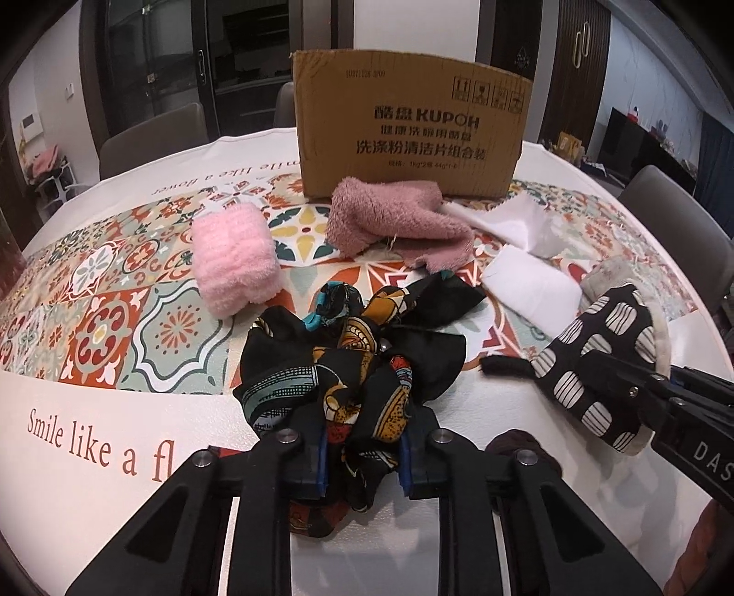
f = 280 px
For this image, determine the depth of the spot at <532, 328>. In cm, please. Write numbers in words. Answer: Seventeen centimetres.
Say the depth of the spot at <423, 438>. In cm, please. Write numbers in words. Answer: Eight centimetres.
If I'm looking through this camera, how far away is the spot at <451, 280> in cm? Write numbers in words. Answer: Sixteen centimetres.
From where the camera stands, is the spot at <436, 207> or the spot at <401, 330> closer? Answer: The spot at <401, 330>.
